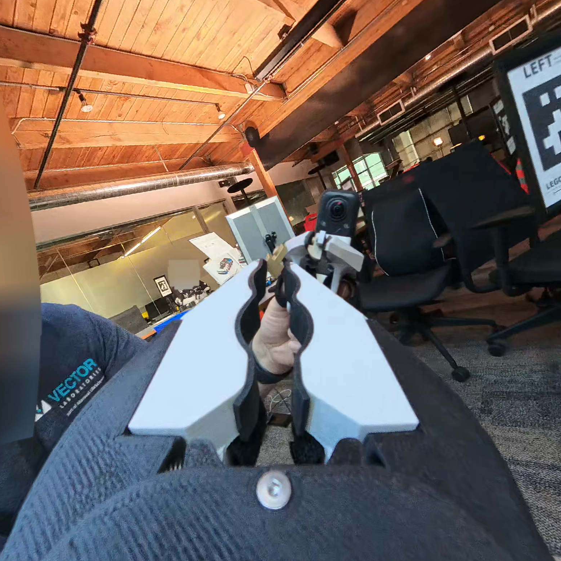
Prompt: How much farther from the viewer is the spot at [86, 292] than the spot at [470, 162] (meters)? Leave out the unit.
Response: 3.20

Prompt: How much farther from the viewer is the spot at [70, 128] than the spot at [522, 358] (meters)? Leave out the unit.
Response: 2.51

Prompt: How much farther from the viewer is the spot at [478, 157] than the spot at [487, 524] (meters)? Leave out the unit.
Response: 1.40

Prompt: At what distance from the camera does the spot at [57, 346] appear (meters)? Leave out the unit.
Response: 0.35

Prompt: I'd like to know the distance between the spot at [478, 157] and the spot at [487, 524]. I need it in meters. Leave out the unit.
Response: 1.80

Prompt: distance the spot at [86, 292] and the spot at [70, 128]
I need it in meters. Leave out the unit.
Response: 2.34

